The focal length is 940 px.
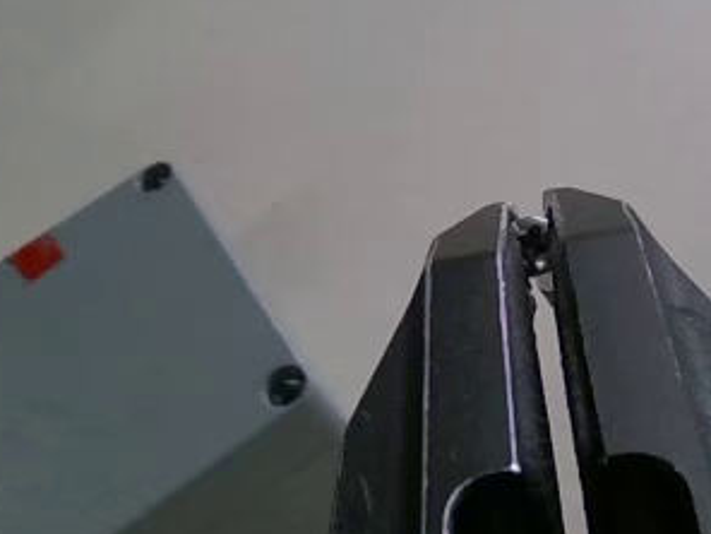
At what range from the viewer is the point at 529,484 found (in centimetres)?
6.4

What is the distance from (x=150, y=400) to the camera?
16.3 centimetres

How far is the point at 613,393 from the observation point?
0.218 feet

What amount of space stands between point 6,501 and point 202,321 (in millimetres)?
42

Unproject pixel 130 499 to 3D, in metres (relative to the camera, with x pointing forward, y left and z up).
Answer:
(0.155, 0.035, -0.036)

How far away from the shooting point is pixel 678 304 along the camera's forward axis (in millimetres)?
71

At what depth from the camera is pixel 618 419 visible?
6.5cm

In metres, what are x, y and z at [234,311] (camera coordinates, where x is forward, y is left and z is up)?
(0.169, 0.021, -0.008)

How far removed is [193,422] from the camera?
159 mm

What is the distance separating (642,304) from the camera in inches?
2.81

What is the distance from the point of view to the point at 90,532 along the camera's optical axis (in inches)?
6.04

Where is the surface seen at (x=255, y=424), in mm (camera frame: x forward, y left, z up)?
(155, 15, -25)

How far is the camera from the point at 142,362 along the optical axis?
6.61 inches
